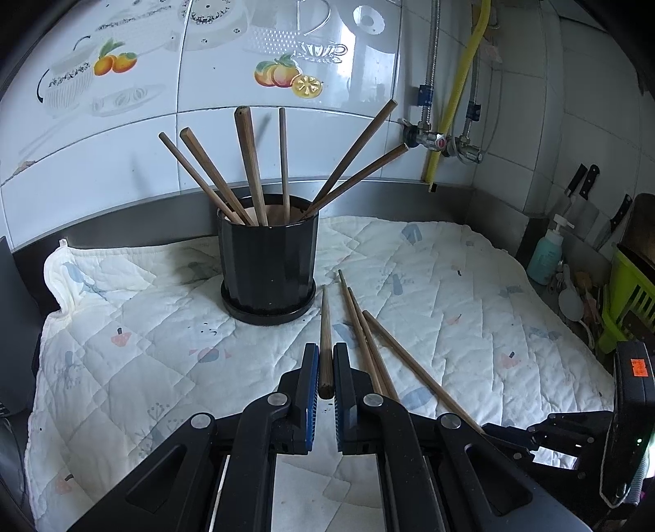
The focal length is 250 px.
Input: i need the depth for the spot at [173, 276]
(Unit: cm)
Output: The camera is 29.2cm from the spot at [173, 276].
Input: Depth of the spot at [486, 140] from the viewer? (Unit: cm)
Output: The camera is 47.6cm from the spot at [486, 140].
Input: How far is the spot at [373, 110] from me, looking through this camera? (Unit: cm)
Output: It's roughly 33.6cm from the lens.
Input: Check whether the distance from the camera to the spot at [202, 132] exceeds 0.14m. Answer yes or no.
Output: yes
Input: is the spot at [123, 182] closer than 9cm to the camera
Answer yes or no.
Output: no
